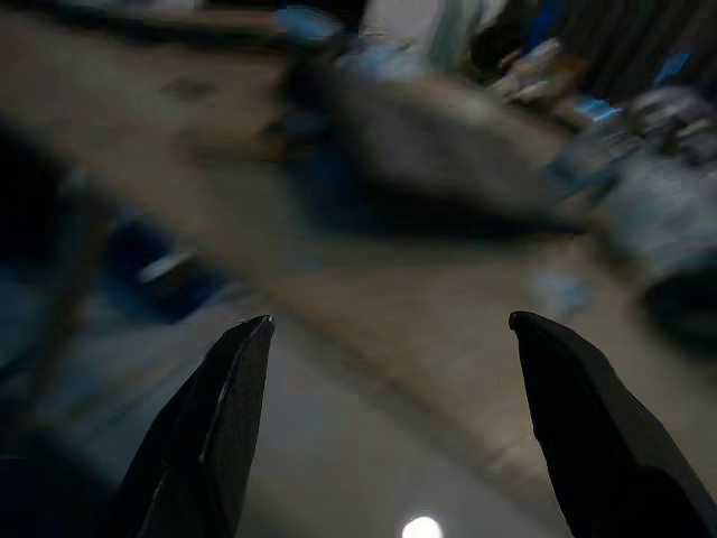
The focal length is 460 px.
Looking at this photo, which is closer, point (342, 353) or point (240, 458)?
point (240, 458)

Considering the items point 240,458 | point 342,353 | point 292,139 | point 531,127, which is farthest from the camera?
point 531,127

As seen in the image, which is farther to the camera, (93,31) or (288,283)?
(93,31)

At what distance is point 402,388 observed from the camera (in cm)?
25.0

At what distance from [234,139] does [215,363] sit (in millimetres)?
254

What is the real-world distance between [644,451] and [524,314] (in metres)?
0.045

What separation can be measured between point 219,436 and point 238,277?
203mm

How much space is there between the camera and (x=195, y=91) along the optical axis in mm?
353

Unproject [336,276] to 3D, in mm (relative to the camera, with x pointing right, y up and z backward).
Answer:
(-14, -6, -293)

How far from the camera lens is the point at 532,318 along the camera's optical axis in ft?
0.342

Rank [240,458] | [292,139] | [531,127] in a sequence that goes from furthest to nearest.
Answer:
[531,127] > [292,139] > [240,458]

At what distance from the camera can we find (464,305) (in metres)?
0.315

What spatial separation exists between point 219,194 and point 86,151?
0.090 meters

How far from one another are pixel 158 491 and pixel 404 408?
0.190 metres

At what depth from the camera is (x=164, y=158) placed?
284 mm

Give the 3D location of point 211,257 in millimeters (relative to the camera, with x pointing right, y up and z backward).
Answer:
(-88, 5, -272)

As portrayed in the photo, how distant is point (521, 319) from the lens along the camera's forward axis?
0.355 feet

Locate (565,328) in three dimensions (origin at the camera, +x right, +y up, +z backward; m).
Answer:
(0.044, -0.013, -0.097)

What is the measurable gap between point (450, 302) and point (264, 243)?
13.1cm

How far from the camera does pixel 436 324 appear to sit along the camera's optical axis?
0.962 feet

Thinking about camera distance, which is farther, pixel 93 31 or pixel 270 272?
pixel 93 31

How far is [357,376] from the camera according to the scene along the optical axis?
0.809ft

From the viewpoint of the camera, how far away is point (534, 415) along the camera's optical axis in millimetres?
97
